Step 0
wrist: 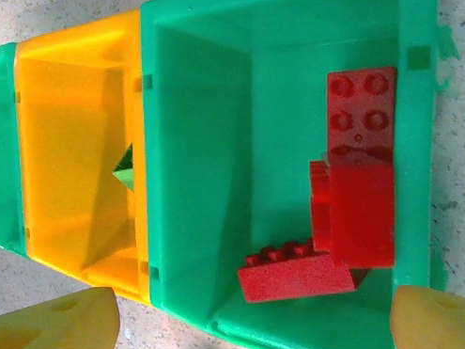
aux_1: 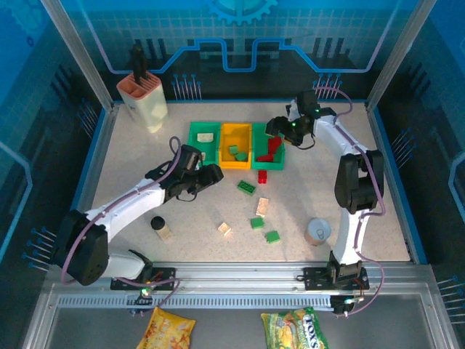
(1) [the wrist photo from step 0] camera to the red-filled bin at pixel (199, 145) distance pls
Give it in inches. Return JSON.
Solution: {"value_in": 7.4}
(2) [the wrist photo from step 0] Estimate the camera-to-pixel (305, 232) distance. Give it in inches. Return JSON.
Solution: {"value_in": 8.4}
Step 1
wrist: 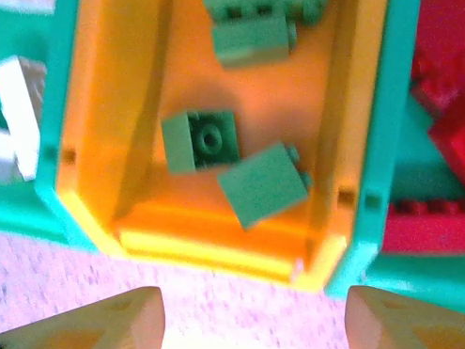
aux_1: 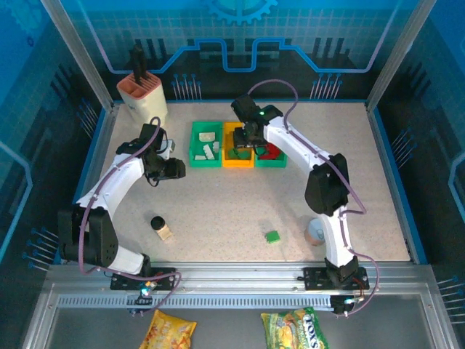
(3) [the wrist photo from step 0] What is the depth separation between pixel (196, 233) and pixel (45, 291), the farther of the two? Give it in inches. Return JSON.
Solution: {"value_in": 8.7}
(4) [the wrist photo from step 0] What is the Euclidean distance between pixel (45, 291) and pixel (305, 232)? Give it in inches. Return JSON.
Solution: {"value_in": 13.0}
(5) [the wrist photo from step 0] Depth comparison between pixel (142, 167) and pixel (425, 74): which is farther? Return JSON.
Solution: {"value": "pixel (142, 167)"}
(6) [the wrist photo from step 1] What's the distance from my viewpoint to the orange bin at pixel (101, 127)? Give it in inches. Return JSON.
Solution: {"value_in": 6.6}
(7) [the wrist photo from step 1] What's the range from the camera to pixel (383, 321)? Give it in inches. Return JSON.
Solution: {"value_in": 2.7}
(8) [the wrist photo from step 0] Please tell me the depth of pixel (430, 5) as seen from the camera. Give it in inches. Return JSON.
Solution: {"value_in": 3.9}
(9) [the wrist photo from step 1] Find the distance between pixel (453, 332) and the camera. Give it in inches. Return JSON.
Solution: {"value_in": 2.7}
